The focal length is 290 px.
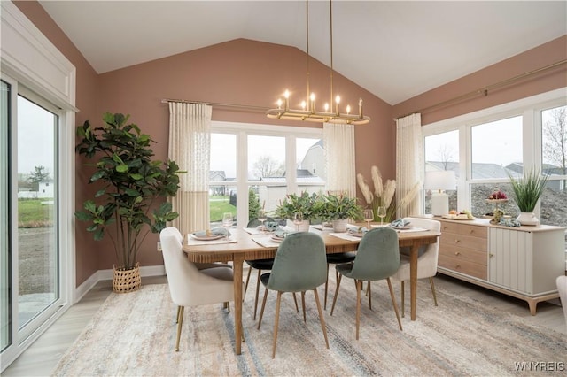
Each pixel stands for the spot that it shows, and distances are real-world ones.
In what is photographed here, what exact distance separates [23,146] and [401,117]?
4.82 metres

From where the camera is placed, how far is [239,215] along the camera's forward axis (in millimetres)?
4500

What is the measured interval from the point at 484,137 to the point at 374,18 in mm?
2077

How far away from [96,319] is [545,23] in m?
5.08

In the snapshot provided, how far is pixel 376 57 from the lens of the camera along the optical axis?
4195 mm

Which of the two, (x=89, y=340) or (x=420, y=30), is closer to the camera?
(x=89, y=340)

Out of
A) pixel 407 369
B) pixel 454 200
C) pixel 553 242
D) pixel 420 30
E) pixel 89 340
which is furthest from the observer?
pixel 454 200

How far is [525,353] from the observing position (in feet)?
6.86

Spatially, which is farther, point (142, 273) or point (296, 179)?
point (296, 179)

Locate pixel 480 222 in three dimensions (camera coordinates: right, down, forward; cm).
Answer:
(224, 39, 335)

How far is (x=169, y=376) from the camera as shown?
1847 mm

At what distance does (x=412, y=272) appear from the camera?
2.65 metres

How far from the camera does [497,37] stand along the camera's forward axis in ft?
10.5

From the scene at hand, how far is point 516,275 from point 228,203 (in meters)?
3.54

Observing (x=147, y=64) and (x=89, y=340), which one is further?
(x=147, y=64)

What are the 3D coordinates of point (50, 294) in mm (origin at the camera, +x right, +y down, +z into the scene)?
(-2193, 998, 2781)

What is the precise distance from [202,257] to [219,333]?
0.82 metres

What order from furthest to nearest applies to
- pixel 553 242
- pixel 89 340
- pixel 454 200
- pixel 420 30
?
pixel 454 200 → pixel 420 30 → pixel 553 242 → pixel 89 340

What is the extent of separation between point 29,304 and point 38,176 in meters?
1.07

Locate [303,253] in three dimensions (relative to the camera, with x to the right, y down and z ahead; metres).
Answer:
(0.14, 0.45, 2.06)

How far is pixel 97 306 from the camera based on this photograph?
2.94m

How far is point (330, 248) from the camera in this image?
2301 millimetres

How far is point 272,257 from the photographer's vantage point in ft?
7.19
